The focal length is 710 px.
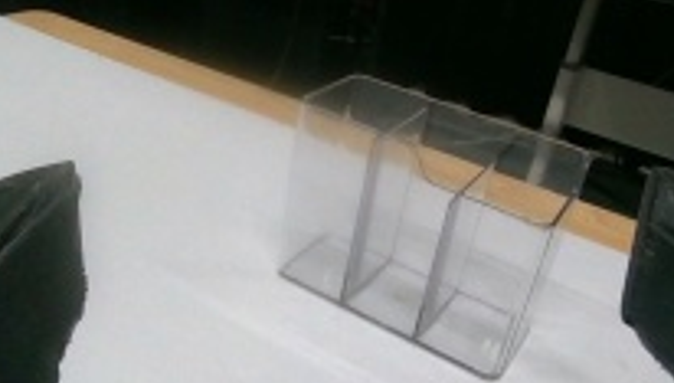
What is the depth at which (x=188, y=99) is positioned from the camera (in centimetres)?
57.8

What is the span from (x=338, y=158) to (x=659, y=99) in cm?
149.4

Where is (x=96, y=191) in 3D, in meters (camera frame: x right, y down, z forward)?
(-0.149, 0.000, 0.430)

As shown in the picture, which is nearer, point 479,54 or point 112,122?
point 112,122

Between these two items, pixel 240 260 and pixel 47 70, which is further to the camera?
pixel 47 70

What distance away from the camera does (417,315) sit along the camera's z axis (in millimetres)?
346

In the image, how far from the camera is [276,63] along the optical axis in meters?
1.809

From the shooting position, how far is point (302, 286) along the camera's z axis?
1.252 feet

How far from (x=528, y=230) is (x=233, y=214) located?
0.636 feet

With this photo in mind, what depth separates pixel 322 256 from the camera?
36.4 cm

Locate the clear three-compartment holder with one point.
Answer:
[433,224]

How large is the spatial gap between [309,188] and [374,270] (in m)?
0.051

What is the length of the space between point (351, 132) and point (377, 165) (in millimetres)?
19

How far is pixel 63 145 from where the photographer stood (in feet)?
1.551

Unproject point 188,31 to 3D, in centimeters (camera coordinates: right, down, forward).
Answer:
(-39.5, -42.4, 184.5)

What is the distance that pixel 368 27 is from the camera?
73.05 inches

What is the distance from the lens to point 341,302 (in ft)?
1.205

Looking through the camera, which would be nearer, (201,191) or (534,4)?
(201,191)
